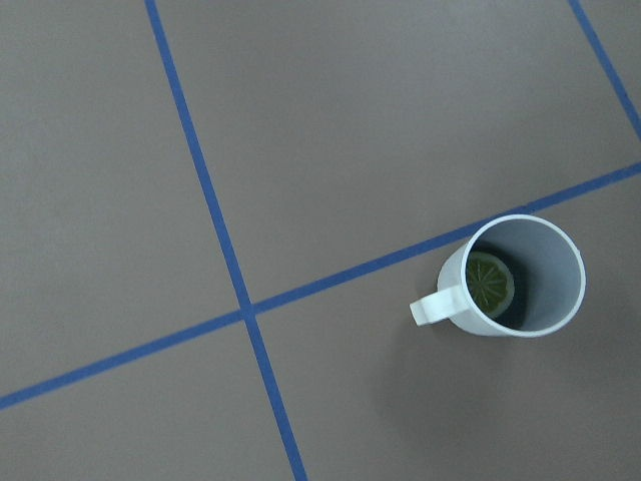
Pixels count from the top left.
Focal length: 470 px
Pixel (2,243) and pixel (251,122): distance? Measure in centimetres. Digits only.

26

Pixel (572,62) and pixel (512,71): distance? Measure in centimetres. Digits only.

6

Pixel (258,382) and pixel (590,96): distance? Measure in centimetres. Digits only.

41

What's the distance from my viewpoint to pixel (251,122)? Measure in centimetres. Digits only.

45

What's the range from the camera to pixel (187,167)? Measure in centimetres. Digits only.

44

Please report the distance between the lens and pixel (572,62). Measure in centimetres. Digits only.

45

